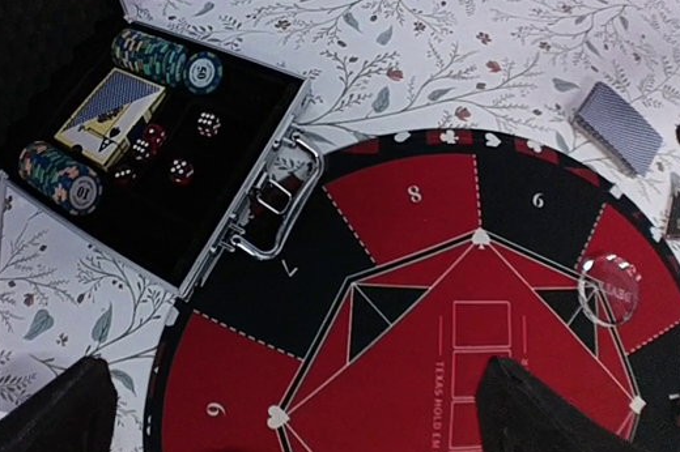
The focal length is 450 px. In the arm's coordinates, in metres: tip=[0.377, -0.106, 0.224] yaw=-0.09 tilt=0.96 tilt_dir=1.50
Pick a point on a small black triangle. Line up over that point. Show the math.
Small black triangle: at (369, 324)
Where the gripper would land: (305, 388)
Error right in the image ≈ 0.045 m
Error up in the image ≈ 0.045 m
Image right, in the arm's axes = (cos(yaw), sin(yaw)) = (cos(-0.09), sin(-0.09)) = (0.996, -0.090)
Image up, in the arm's axes = (-sin(yaw), cos(yaw)) = (0.090, 0.996)
Move = error right · image right + error up · image up = 0.045 · (0.996, -0.090) + 0.045 · (0.090, 0.996) = (0.049, 0.041) m
Goal = tip + move = (0.377, -0.106) + (0.049, 0.041) = (0.426, -0.065) m
Distance to move = √(0.049² + 0.041²) = 0.064 m
Lined up to begin with (within 0.02 m)? 0.064 ≥ 0.02, so no
